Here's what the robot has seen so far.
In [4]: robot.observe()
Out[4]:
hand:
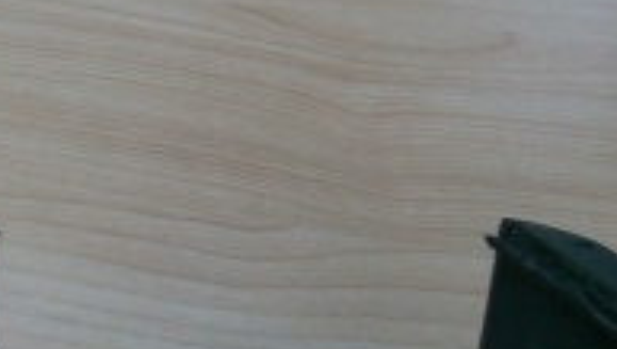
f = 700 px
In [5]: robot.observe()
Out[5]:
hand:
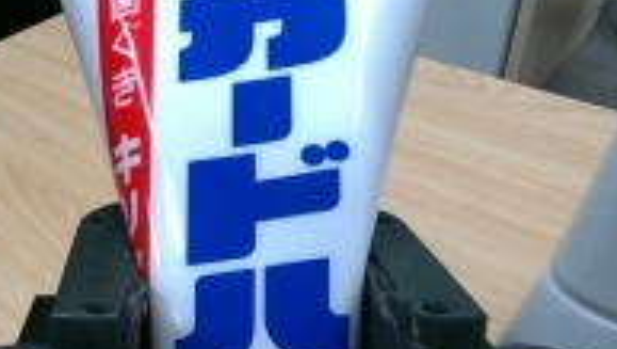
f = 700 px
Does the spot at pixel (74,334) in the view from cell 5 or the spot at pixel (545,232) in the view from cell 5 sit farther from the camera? The spot at pixel (545,232) in the view from cell 5, by depth.
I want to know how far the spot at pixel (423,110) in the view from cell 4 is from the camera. Its depth is about 9.2 inches.
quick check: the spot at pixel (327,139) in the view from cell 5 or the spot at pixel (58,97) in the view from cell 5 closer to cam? The spot at pixel (327,139) in the view from cell 5 is in front.
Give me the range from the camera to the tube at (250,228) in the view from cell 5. 3.3 inches or so.
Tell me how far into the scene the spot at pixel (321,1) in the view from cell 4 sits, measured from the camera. About 10.5 inches from the camera.
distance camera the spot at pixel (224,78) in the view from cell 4 It's 9.3 inches away.
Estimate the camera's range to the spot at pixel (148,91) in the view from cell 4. Close to 9.1 inches.
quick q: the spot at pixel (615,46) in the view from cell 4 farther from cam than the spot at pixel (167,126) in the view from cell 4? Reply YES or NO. YES
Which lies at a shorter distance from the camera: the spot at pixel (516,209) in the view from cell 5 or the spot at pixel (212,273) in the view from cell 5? The spot at pixel (212,273) in the view from cell 5 is closer to the camera.
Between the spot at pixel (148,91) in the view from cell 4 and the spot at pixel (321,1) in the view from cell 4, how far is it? About 3.0 inches, straight-line.
